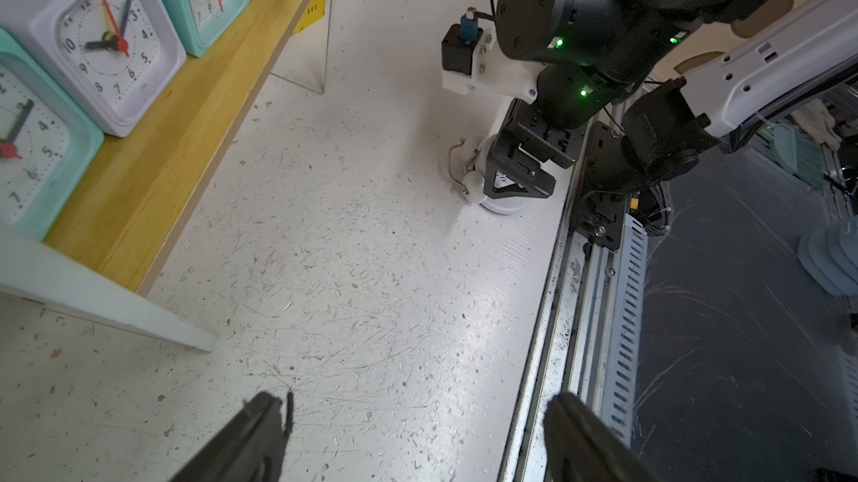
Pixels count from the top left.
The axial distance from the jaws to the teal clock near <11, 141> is 7 cm.
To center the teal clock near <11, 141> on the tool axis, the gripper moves 15 cm to the left and 5 cm up.
